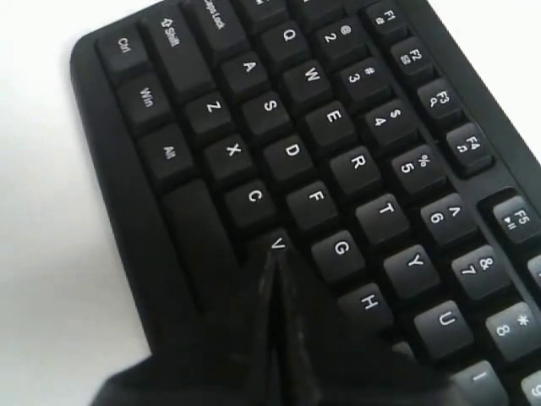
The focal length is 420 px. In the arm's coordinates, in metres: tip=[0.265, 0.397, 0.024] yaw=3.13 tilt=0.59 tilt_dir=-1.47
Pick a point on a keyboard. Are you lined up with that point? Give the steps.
Keyboard: pixel (333, 130)
Spot straight below the gripper: (277, 300)
Gap right in the picture ~ 0.019 m
Gap up in the picture ~ 0.059 m
Picture right, in the arm's axes = (cos(yaw), sin(yaw)) = (cos(3.13), sin(3.13)) = (-1.000, 0.012)
Picture up, in the arm's axes = (-sin(yaw), cos(yaw)) = (-0.012, -1.000)
Move = gap right * picture right + gap up * picture up = 0.019 * (-1.000, 0.012) + 0.059 * (-0.012, -1.000) = (-0.020, -0.059) m
Target = tip + move = (0.265, 0.397) + (-0.020, -0.059) = (0.245, 0.338) m
Distance to move = sqrt((-0.020)**2 + (-0.059)**2) = 0.062 m
Lined up (within 0.02 m)? 0.062 >= 0.02, so no
